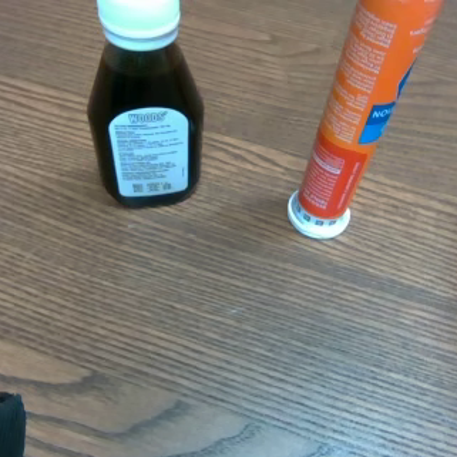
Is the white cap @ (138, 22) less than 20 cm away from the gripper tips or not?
yep
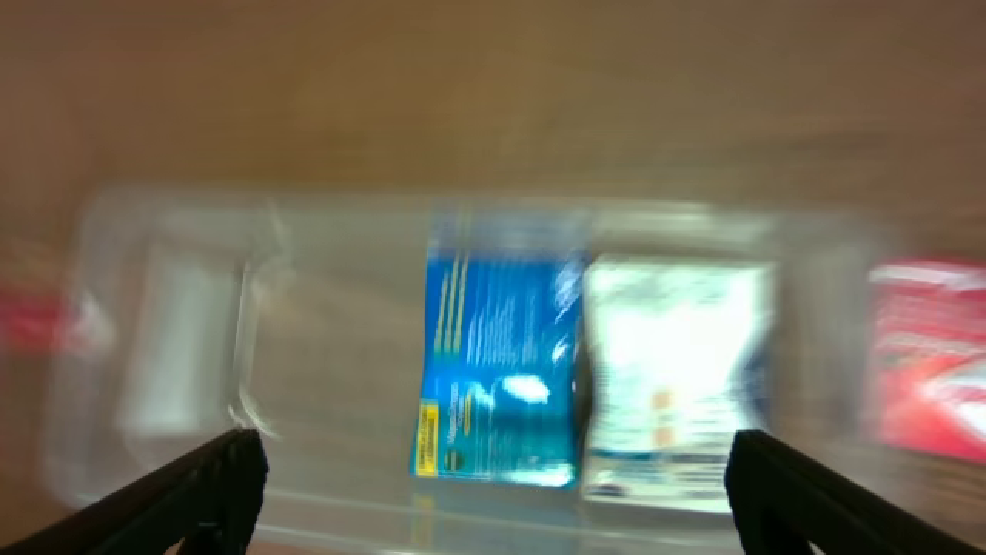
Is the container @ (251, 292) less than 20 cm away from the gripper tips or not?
nope
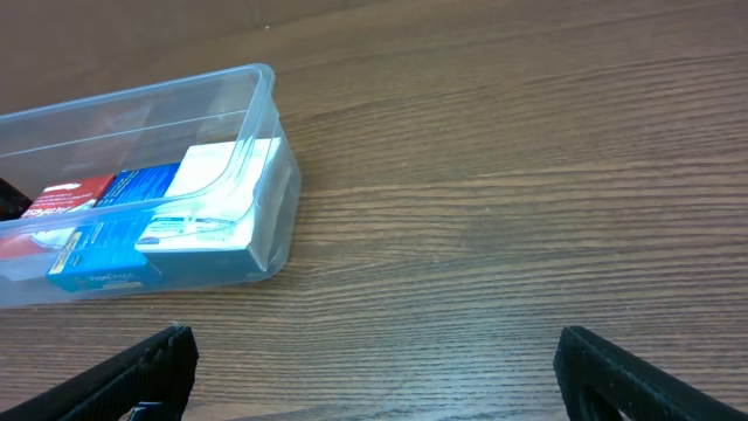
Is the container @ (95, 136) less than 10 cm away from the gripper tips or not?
nope
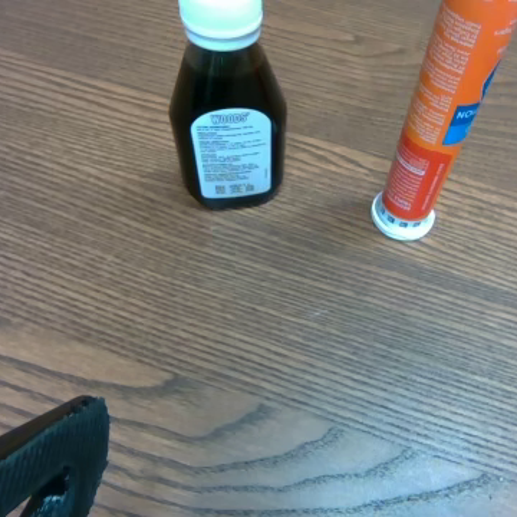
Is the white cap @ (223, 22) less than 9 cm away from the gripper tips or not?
nope
